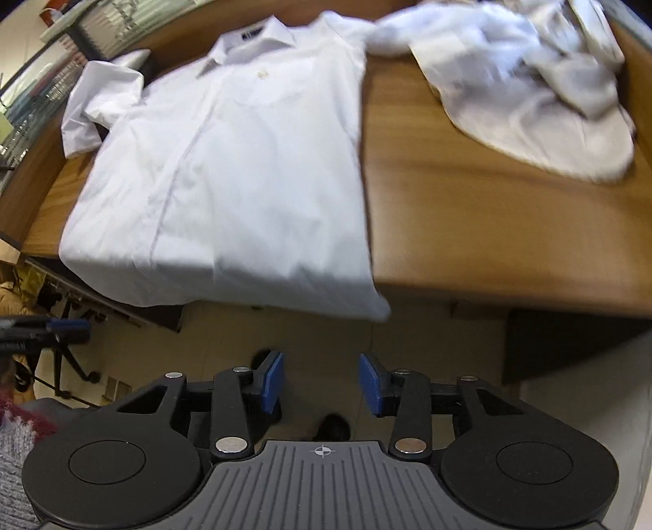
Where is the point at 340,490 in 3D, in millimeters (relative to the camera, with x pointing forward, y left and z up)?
(45, -3, -36)

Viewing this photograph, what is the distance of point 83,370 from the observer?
3.919ft

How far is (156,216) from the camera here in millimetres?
319

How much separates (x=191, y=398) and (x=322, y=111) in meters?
0.317

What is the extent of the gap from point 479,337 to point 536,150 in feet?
2.493

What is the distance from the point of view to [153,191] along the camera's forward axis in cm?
34.0

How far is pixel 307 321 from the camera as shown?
103.1cm

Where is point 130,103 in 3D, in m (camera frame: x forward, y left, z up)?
(0.482, 0.426, 0.391)

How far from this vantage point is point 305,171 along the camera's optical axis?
27.5 cm

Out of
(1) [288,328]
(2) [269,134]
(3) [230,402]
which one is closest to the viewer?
(3) [230,402]

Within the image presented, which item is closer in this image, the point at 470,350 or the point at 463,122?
the point at 463,122

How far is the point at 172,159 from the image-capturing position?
356 millimetres

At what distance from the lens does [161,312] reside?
105.0 cm

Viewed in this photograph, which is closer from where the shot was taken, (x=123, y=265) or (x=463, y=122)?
(x=463, y=122)

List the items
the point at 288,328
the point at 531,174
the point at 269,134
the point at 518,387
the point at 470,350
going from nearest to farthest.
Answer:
the point at 531,174, the point at 269,134, the point at 518,387, the point at 470,350, the point at 288,328

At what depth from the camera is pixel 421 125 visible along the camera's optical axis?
10.84 inches

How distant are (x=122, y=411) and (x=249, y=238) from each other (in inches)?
8.49

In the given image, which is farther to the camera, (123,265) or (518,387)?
(518,387)

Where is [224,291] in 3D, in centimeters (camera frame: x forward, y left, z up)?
(29.4, 10.1, -0.9)

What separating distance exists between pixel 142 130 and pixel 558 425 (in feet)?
2.093

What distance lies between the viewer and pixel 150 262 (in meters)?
0.301

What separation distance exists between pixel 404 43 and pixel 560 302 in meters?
0.370

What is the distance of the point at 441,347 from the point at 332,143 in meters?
0.783
